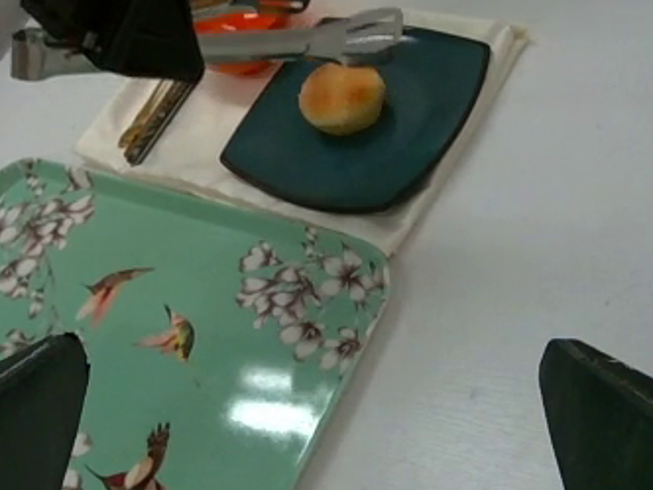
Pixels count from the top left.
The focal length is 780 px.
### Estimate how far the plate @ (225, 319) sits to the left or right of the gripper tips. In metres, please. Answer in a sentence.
The sideways correction needed to align the end effector with the plate @ (225, 319) is 0.061 m to the left.

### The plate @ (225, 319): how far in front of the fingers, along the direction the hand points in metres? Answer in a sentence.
For the fingertips to be even with the plate @ (225, 319), the arm must advance 0.246 m.

